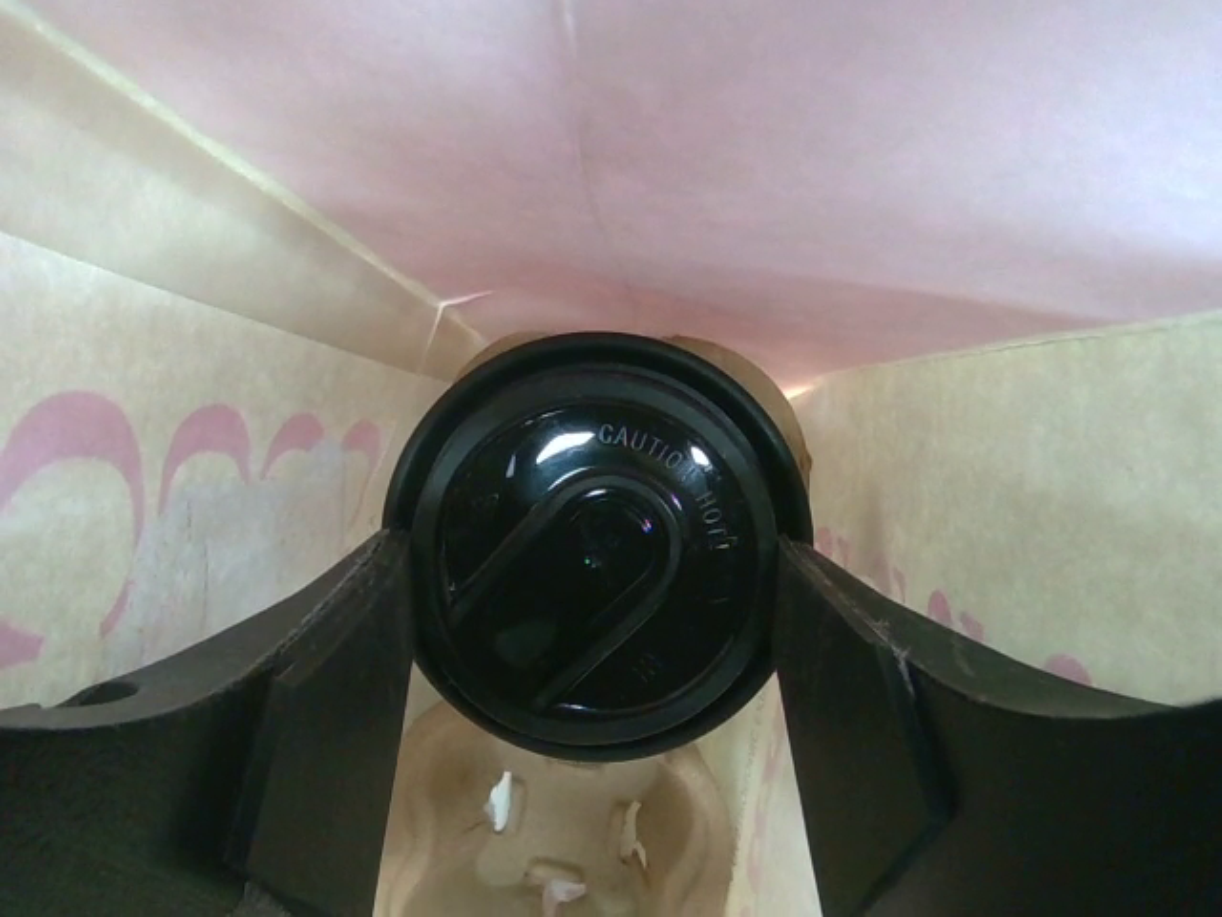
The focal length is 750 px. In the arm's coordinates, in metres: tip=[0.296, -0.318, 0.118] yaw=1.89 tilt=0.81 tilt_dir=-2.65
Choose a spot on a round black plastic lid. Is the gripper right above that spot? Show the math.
Round black plastic lid: pixel (589, 545)
Where the gripper would land: (595, 554)
Error right in the image ≈ 0.000 m
Error up in the image ≈ 0.003 m
Image right, in the arm's axes = (cos(yaw), sin(yaw)) = (cos(1.89), sin(1.89)) = (-0.314, 0.949)
Image up, in the arm's axes = (-sin(yaw), cos(yaw)) = (-0.949, -0.314)
Move = error right × image right + error up × image up = 0.000 × (-0.314, 0.949) + 0.003 × (-0.949, -0.314) = (-0.003, -0.001) m
Target = tip + move = (0.296, -0.318) + (-0.003, -0.001) = (0.293, -0.319) m
Distance to move = √((-0.003)² + (-0.001)²) = 0.003 m
Lined up (within 0.02 m)? 0.003 < 0.02, so yes
